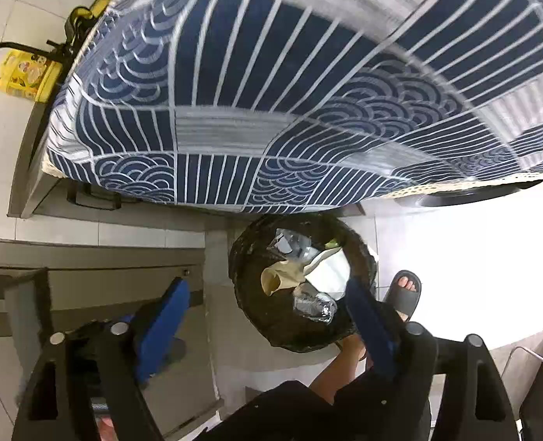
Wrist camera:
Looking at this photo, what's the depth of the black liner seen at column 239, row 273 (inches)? ~17.0 in
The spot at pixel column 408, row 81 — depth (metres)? ~0.084 m
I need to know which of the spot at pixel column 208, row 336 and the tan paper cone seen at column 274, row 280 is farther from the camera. the spot at pixel column 208, row 336
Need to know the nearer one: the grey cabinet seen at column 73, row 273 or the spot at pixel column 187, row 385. the grey cabinet seen at column 73, row 273
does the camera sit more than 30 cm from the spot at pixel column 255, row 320 yes
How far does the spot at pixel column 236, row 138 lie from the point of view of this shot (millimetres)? ~163 mm
